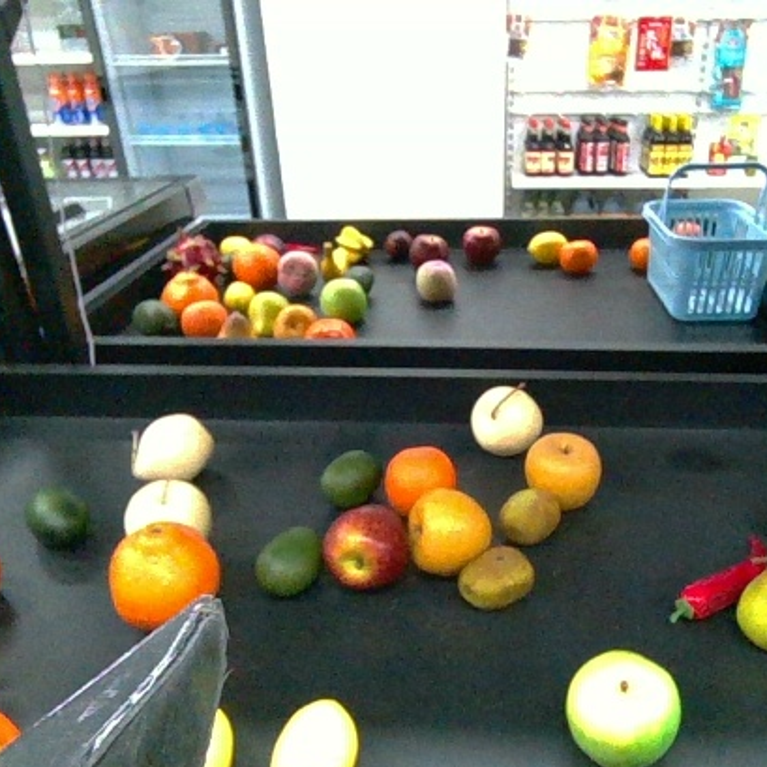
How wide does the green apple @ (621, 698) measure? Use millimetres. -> Probably around 82 mm.
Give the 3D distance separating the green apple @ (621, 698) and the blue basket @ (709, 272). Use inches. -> It comes to 39.6 in.
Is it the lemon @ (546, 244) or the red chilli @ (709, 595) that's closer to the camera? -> Going with the red chilli.
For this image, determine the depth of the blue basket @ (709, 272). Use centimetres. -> Looks like 134.0 cm.
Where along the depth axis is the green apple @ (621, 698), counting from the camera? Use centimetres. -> The camera is 53.7 cm from the green apple @ (621, 698).
